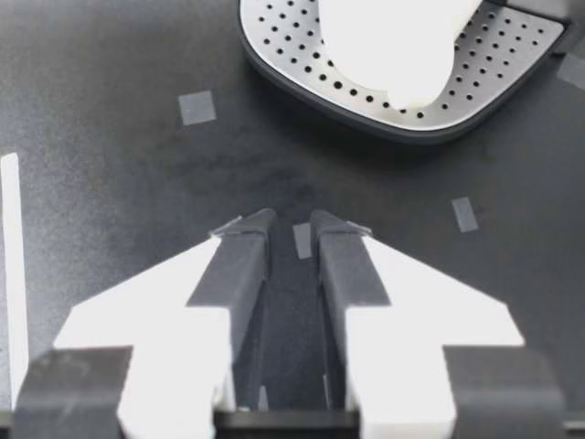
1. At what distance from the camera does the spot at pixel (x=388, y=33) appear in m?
0.244 meters.
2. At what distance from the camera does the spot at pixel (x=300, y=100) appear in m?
0.337 meters.
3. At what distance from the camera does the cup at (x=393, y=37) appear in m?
0.244 meters.
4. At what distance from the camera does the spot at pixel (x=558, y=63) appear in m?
0.346 meters.
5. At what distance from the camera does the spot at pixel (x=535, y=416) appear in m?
0.056 meters.
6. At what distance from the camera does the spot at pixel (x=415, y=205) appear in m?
0.321 meters.
